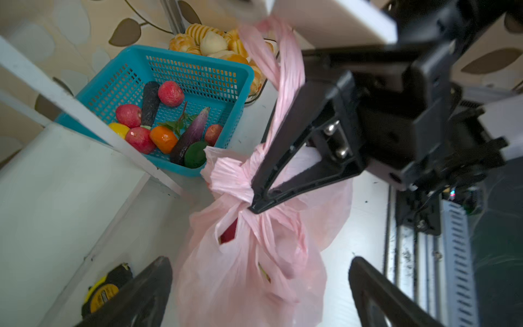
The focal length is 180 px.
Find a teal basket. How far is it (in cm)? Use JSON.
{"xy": [215, 82], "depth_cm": 45.0}
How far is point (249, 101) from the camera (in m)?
0.48
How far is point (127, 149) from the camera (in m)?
0.20
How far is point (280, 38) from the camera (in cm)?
10.4
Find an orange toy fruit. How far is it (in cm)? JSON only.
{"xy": [162, 136], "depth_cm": 38.8}
